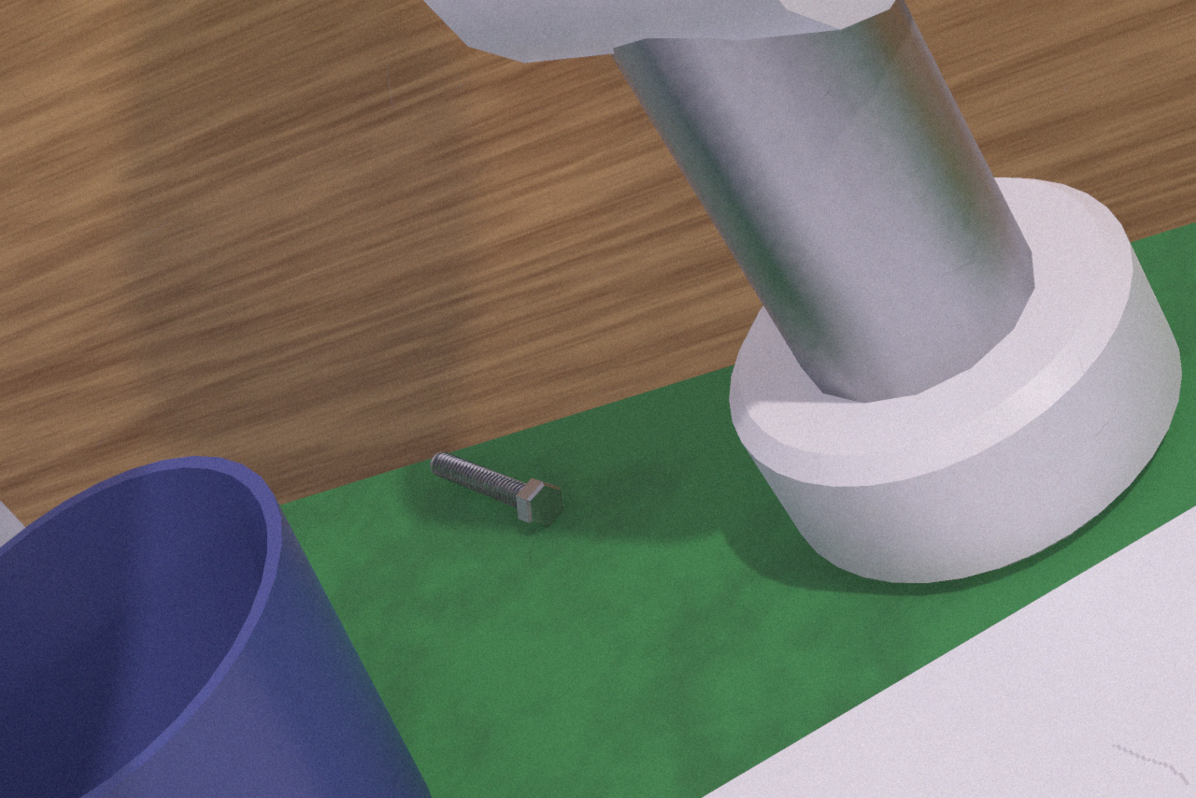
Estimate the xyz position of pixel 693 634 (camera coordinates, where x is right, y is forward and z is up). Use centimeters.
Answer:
(1.9, 44.4, -4.6)

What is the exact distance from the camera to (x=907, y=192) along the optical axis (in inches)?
15.10

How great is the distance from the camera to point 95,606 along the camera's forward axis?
0.450m

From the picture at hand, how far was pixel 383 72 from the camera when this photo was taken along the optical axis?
65.0 cm

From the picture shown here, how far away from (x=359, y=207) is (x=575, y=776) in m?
0.293

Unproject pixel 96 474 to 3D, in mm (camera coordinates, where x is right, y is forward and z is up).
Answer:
(-174, 782, -26)

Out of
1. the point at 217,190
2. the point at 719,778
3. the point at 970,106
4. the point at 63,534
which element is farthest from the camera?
the point at 217,190

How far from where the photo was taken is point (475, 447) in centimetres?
52.8

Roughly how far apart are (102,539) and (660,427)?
0.125 meters

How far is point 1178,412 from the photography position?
421mm

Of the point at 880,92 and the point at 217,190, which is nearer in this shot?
the point at 880,92

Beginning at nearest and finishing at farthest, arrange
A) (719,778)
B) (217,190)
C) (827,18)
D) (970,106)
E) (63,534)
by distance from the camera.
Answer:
(827,18)
(719,778)
(63,534)
(970,106)
(217,190)

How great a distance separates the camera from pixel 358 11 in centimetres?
63.7

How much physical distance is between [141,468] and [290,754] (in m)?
0.076

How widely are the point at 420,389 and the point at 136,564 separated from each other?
0.290m

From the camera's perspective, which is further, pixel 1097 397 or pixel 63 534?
pixel 63 534

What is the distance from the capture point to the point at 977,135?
63.8cm

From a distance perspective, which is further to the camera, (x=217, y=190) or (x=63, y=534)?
(x=217, y=190)

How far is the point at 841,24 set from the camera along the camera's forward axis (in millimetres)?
347

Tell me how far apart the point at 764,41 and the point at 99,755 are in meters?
0.204

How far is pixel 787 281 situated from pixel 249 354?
368 mm

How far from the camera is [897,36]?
376mm

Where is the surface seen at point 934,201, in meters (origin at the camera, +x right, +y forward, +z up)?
(0.058, 0.387, 0.034)
